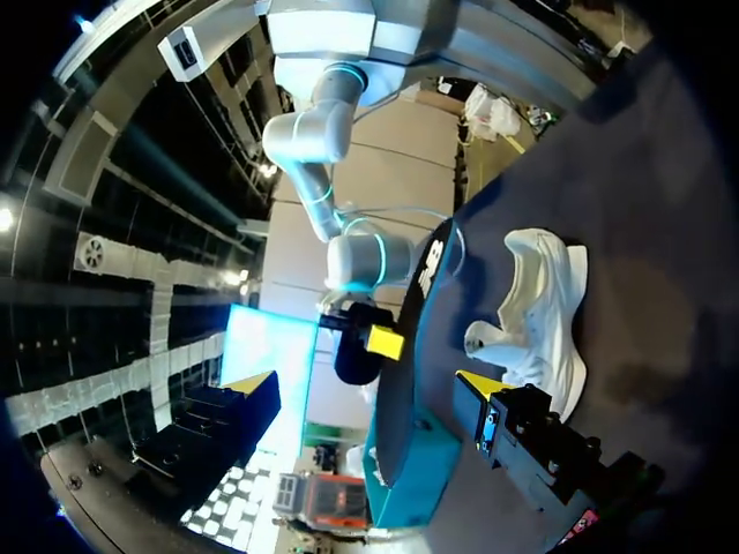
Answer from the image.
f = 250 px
Q: Estimate the distance between the camera and the insole seen at (x=418, y=324). I need it in centimetres. Just the number.
A: 18.8
Q: Give me the direct distance from the spot at pixel (x=453, y=181) to the insole seen at (x=418, y=324). I need it in centimetres. Just the number.
A: 272.9
Q: How much distance separates the camera from the spot at pixel (x=539, y=147)? I need it in centimetres. Just the number.
A: 34.0
Q: Estimate, in the real 3D scene, the distance from the spot at pixel (x=462, y=446) to the spot at pixel (x=270, y=103). I need it in centimetres. Just the number.
A: 606.5
Q: From the camera, how far is the spot at pixel (x=422, y=314)? I need it in centimetres. Just the number.
A: 18.9
